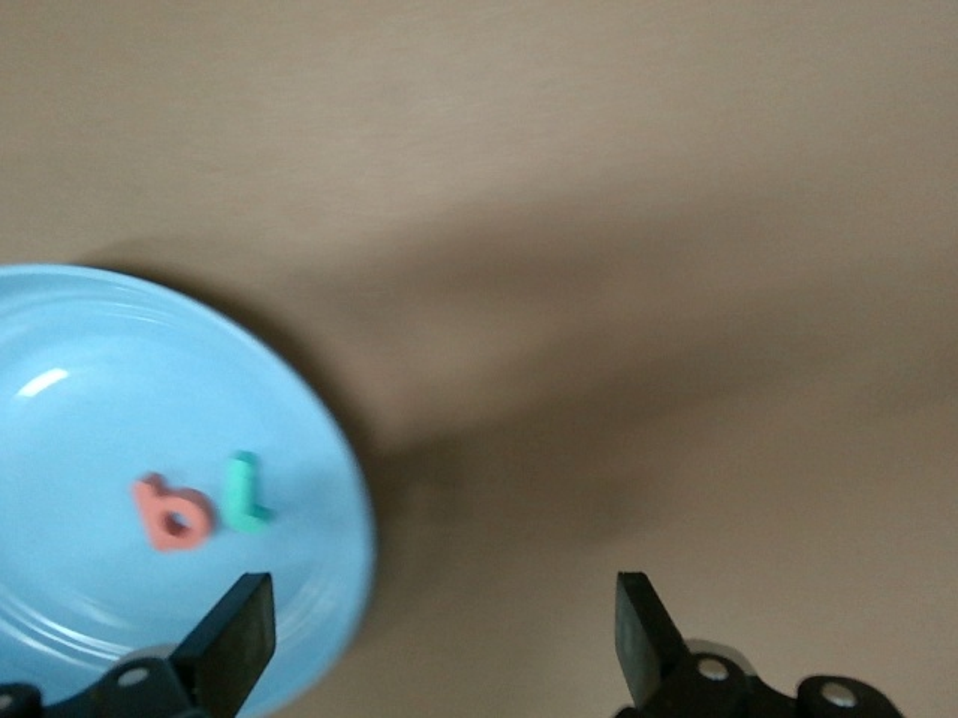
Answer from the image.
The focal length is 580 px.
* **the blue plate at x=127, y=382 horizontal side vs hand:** left
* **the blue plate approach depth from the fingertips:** 0.06 metres
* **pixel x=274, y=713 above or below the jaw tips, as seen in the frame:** below
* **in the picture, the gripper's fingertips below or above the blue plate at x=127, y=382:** below
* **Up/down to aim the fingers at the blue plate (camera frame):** up
